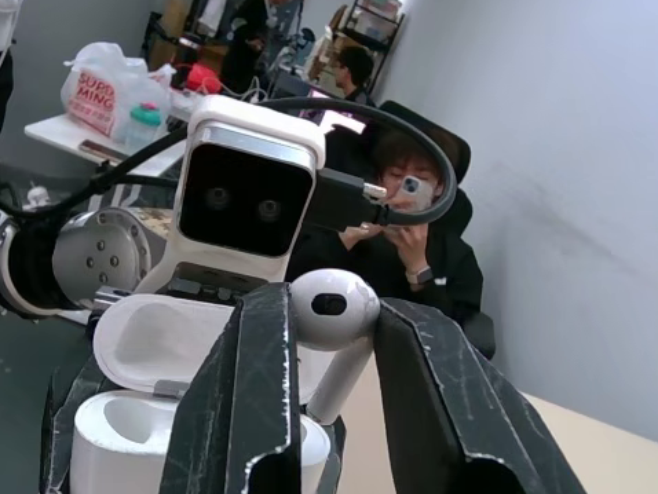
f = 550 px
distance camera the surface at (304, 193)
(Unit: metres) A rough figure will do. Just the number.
0.17

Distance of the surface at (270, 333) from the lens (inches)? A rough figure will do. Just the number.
3

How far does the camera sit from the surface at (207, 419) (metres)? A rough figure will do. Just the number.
0.06

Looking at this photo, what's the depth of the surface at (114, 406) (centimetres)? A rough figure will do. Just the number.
11

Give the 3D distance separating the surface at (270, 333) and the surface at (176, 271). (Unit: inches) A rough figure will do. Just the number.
5

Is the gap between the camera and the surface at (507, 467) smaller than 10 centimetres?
yes

